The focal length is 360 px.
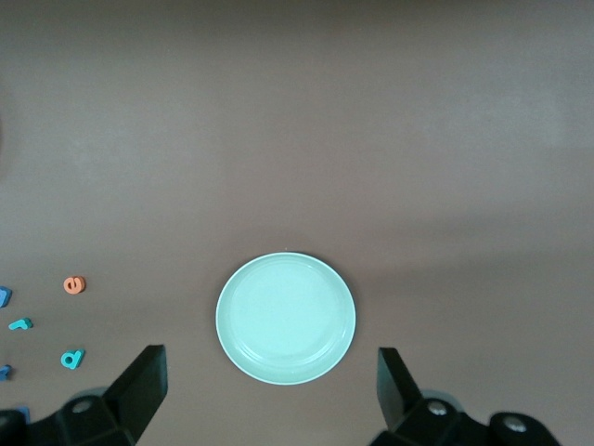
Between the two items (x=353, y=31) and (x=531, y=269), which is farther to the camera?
(x=531, y=269)

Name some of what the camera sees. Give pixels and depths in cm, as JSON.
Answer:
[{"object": "green plate", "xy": [286, 317], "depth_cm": 53.1}]

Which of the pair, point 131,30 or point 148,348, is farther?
point 131,30

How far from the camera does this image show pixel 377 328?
1.765 feet

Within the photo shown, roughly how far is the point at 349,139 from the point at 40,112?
42.8 cm

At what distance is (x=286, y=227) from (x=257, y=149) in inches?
4.58

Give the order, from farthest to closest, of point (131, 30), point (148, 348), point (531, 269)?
point (531, 269) → point (131, 30) → point (148, 348)

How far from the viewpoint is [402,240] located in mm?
520

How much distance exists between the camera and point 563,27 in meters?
0.48

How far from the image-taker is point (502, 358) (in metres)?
0.55

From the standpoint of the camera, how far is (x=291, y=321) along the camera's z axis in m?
0.53

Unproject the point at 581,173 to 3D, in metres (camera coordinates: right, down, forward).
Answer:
(0.404, -0.073, 0.509)

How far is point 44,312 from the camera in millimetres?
529

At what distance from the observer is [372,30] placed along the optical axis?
0.48m

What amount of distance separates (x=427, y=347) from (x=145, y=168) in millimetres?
491

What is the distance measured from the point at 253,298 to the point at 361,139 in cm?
27.4

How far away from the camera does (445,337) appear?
54.1cm

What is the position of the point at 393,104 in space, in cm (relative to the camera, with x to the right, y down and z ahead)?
(13.0, -16.5, 49.3)
